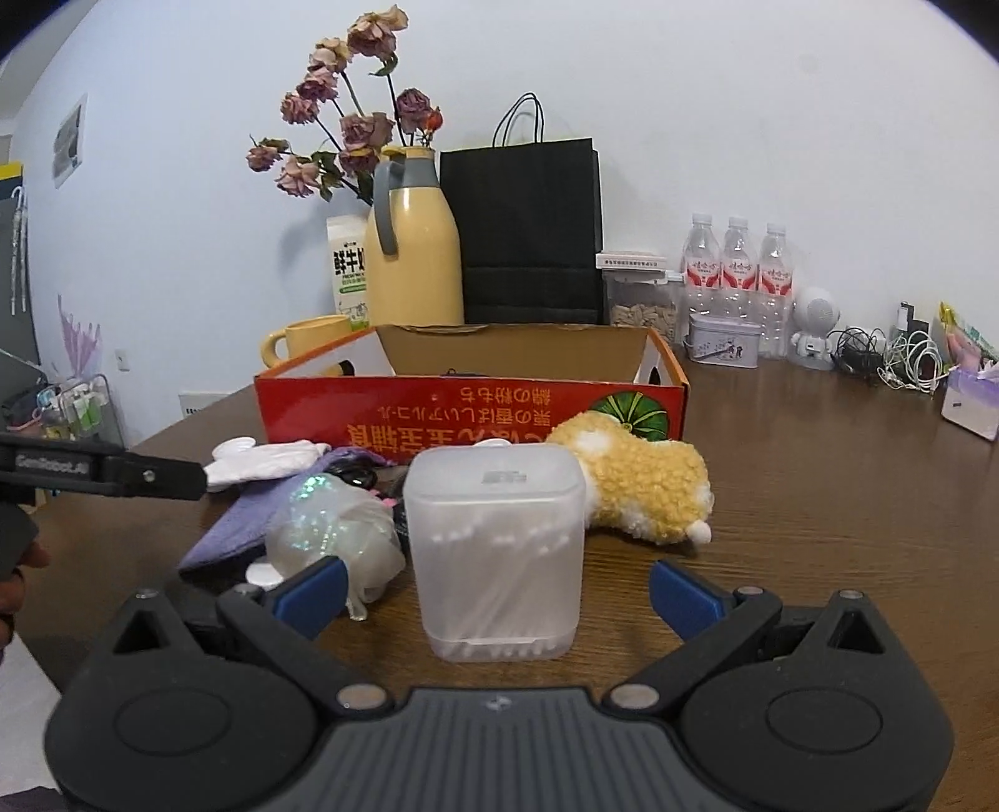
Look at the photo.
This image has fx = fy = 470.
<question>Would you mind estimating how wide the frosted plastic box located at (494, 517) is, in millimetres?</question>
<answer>62 millimetres</answer>
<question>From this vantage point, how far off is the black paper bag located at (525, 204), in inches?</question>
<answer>24.8 inches</answer>
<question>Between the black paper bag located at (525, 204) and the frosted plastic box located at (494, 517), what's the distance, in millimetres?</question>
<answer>619 millimetres</answer>
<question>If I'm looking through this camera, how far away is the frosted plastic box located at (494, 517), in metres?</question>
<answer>0.155 metres</answer>
